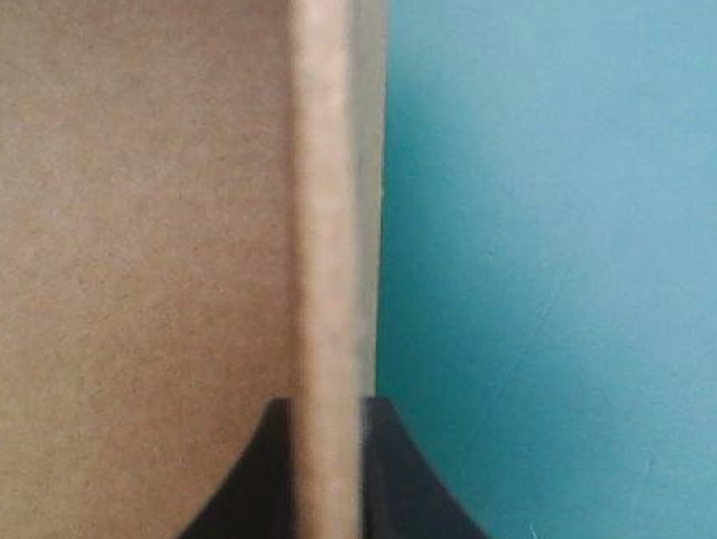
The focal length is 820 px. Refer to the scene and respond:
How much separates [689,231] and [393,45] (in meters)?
0.10

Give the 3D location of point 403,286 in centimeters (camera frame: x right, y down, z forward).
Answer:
(1.3, 0.5, 23.0)

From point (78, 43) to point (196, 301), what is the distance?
0.06 metres

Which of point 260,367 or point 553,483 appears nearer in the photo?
point 260,367

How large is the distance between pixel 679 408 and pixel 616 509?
0.101ft

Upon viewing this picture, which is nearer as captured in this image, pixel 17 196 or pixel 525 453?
pixel 17 196

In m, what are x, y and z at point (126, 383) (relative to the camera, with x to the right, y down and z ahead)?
(-0.048, 0.023, 0.167)

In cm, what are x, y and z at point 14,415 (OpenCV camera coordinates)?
(-7.1, 3.0, 16.8)

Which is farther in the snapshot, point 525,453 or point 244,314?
point 525,453

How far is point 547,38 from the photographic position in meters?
0.23

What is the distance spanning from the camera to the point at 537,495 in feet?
0.73

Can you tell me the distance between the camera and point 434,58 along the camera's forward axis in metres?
0.23

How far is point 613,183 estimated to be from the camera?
22.4cm

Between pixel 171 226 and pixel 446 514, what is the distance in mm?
94

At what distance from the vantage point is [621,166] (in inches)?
8.81

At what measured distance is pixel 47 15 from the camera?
158mm

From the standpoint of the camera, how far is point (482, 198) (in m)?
0.23

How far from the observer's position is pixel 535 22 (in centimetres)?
22.9

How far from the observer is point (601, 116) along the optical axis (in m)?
0.23

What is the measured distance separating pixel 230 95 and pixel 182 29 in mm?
16
